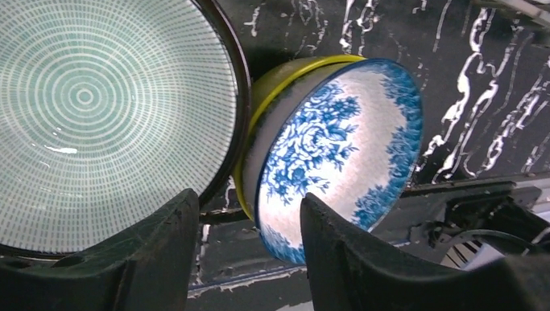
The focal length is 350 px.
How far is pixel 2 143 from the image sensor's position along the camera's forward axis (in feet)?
0.394

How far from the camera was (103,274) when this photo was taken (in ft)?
0.194

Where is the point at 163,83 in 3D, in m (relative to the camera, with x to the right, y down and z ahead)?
(-0.046, -0.030, 0.140)

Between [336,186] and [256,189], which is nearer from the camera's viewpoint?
[256,189]

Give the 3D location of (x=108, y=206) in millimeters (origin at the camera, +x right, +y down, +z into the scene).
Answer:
(-74, 23, 150)

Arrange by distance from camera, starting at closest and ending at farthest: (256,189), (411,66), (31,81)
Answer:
(31,81), (256,189), (411,66)

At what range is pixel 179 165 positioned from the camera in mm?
149

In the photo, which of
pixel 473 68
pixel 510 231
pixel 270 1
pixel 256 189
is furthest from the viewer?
pixel 510 231

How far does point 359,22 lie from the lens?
0.235 meters

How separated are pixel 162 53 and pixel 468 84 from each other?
291mm

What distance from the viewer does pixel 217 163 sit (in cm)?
14.8

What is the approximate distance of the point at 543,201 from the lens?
0.542 metres

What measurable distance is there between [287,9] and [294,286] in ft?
0.832

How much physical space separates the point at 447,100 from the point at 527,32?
99 mm

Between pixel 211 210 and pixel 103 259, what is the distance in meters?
0.175

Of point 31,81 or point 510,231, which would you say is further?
point 510,231

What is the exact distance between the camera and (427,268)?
2.83 inches

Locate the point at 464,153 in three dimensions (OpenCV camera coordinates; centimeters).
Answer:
(19.7, -0.2, 37.4)

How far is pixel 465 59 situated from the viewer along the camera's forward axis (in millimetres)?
305

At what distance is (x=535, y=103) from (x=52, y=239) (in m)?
0.466

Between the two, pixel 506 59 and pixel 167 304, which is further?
pixel 506 59

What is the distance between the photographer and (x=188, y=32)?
0.124 meters

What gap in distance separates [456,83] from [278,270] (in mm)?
230
